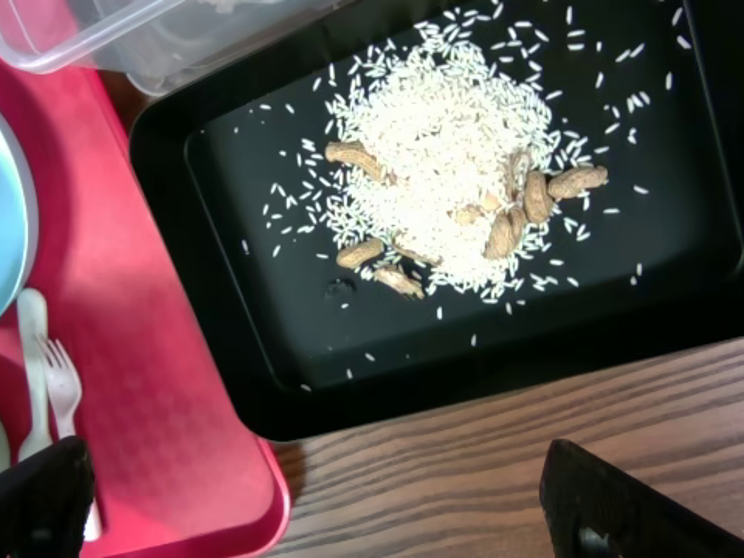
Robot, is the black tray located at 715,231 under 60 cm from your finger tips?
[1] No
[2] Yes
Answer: 2
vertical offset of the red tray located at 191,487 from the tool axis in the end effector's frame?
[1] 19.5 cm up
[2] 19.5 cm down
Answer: 2
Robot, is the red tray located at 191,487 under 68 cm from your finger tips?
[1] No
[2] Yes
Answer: 2
